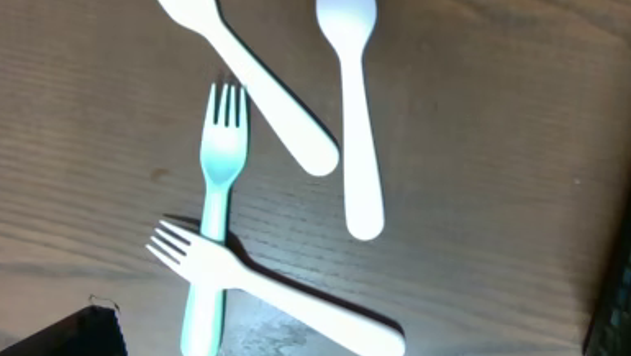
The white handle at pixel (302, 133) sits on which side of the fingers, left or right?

left

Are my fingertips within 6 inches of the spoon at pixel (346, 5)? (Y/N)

N

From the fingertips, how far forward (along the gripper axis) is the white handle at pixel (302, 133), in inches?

about 8.1 inches

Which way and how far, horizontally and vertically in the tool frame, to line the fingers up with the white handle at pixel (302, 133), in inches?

left 1.3 inches; down 2.1 inches

